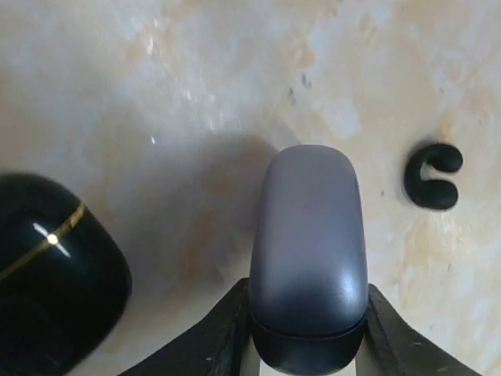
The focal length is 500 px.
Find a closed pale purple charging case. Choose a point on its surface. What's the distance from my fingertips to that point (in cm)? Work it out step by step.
Where the fingertips would meet: at (305, 295), depth: about 14.9 cm
Closed pale purple charging case: at (308, 254), depth: about 10.4 cm
Forward = object depth - fingertip depth = 10.4 - 14.9 = -4.5 cm
Right of the fingertips: about 0.1 cm
Down from the fingertips: about -1.4 cm
Distance = sqrt(forward^2 + right^2 + down^2) = sqrt((-4.5)^2 + 0.1^2 + (-1.4)^2) = 4.7 cm
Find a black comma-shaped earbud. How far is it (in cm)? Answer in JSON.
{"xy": [432, 176], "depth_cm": 19.9}
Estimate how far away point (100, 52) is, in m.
0.116
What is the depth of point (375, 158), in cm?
18.0
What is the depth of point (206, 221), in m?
0.144
